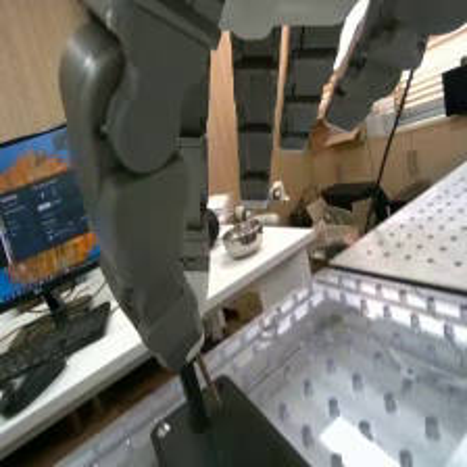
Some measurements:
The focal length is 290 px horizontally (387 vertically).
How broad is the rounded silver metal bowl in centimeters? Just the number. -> 10.2
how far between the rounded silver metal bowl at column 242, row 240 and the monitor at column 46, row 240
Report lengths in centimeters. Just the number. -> 55.4
